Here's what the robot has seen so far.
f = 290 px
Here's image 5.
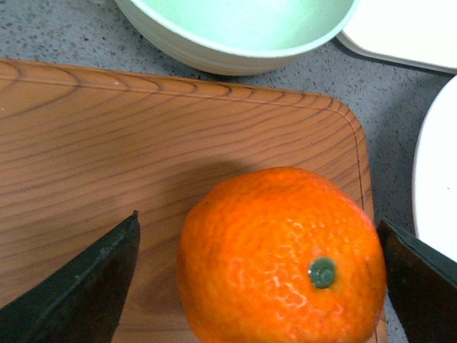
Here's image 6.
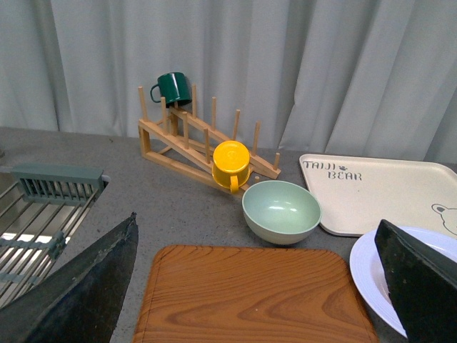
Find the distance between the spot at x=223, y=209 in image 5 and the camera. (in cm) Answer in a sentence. The camera depth at the spot at x=223, y=209 in image 5 is 9.1 cm.
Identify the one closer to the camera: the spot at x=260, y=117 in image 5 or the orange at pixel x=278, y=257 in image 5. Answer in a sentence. Comparing the spot at x=260, y=117 in image 5 and the orange at pixel x=278, y=257 in image 5, the smaller distance from the camera belongs to the orange at pixel x=278, y=257 in image 5.
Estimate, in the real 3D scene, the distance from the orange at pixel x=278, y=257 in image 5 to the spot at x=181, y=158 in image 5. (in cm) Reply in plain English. Straight-line distance, the orange at pixel x=278, y=257 in image 5 to the spot at x=181, y=158 in image 5: 8.4 cm.
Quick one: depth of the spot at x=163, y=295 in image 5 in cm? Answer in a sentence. The distance between the lens and the spot at x=163, y=295 in image 5 is 13.1 cm.
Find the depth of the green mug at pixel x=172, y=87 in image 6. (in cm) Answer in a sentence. The camera sees the green mug at pixel x=172, y=87 in image 6 at a depth of 67.8 cm.
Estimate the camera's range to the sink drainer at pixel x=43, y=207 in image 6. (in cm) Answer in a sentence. Looking through the camera, the sink drainer at pixel x=43, y=207 in image 6 is about 62.7 cm away.
